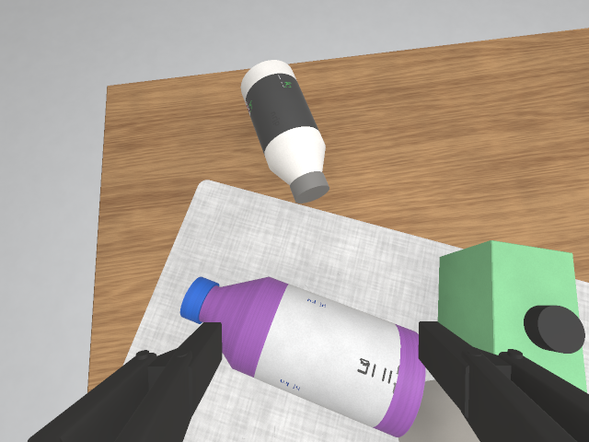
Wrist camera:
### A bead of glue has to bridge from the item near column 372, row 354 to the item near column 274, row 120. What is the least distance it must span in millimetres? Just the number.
64

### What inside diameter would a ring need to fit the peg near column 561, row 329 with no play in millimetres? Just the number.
24

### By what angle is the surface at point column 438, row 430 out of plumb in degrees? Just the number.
0

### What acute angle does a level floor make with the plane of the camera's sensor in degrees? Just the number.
16

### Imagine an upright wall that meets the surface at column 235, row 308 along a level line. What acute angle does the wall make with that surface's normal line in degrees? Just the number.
34

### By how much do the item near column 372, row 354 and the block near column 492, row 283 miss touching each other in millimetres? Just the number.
31

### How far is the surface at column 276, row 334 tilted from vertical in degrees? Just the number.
88

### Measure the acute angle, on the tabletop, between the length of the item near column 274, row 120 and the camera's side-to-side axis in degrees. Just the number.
70

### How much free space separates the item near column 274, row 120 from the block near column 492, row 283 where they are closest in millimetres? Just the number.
108

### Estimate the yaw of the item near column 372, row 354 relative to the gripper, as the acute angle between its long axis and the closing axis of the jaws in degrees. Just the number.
20

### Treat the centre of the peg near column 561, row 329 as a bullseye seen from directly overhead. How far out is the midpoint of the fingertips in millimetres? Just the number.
130

